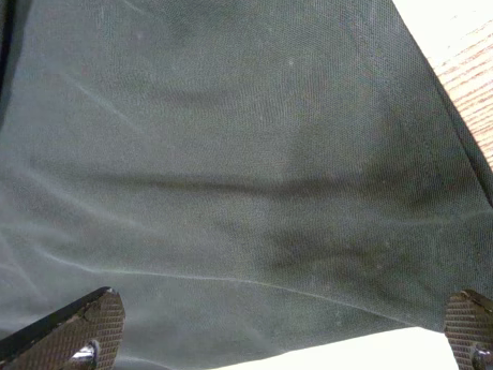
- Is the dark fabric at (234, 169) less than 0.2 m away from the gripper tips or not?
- Yep
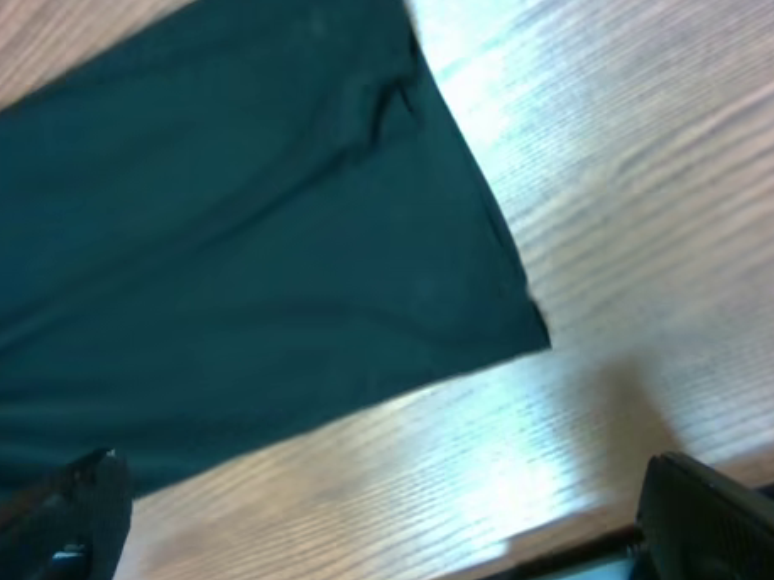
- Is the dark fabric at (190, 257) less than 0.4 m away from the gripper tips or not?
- Yep
